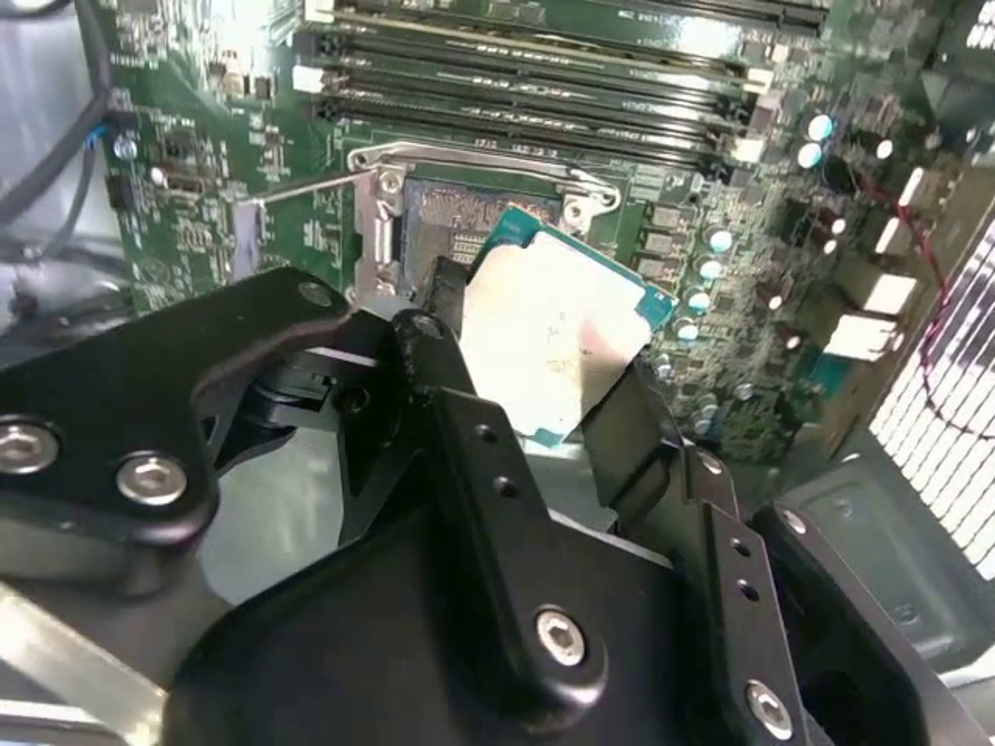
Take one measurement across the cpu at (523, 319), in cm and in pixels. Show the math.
Real size ≈ 4.3 cm
Opposite edges: (466, 284), (616, 378)
Size in the image = √((616 - 466)² + (378 - 284)²) = 177 px
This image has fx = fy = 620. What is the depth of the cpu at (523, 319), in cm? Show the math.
Depth = focal length · real size / size in the image = 620 · 4.3 / 177 = 15.1 cm
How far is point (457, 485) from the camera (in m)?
0.076
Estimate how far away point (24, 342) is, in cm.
28.2
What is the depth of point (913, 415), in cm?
22.4
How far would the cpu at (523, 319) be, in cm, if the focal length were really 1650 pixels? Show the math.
Depth = focal length · real size / size in the image = 1650 · 4.3 / 177 = 40.1 cm
